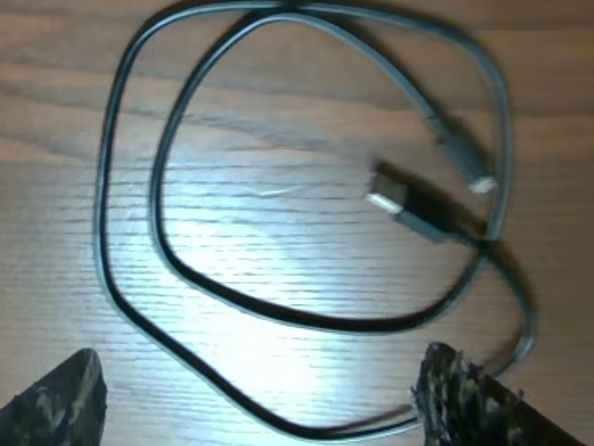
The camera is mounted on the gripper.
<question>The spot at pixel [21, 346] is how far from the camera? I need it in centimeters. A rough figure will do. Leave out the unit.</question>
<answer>24</answer>
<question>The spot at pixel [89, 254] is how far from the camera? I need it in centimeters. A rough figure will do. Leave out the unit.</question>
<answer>22</answer>
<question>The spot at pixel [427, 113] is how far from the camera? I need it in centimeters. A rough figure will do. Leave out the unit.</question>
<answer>19</answer>
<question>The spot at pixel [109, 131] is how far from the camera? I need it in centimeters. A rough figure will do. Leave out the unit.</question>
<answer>19</answer>
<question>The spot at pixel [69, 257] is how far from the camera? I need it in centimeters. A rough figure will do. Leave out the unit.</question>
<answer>22</answer>
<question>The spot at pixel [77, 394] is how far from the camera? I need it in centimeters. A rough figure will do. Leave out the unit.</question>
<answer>8</answer>
